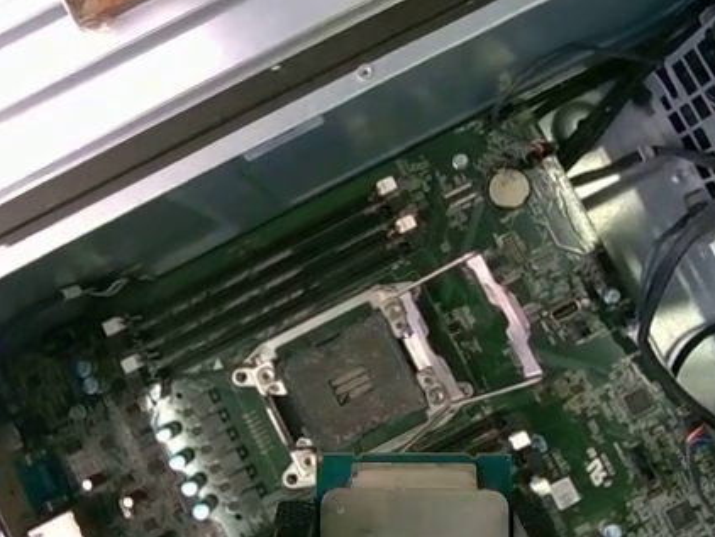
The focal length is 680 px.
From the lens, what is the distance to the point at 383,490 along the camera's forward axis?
151 mm

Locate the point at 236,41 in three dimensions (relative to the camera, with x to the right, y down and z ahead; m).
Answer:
(-0.066, -0.124, 0.368)

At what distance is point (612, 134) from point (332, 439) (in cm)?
21.5

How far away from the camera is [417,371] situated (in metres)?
0.329

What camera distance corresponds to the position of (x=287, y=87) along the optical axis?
0.620 ft

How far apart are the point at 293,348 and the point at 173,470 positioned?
0.084 metres

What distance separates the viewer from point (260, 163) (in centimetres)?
24.7

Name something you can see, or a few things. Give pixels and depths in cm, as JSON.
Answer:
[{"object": "cpu cover", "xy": [519, 336], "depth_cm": 27.6}]

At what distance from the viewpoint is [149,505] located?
333mm

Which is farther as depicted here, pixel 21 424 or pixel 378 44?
pixel 21 424

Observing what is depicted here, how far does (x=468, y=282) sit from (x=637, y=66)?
14.0 cm

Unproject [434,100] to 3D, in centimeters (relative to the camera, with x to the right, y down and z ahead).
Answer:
(3.2, -6.9, 27.6)

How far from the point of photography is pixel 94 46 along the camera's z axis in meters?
0.371

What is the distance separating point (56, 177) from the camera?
7.50 inches

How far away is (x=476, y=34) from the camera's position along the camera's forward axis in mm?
191

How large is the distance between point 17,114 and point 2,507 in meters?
0.205

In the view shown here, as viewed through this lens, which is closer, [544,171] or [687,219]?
[687,219]

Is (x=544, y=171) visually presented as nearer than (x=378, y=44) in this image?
No
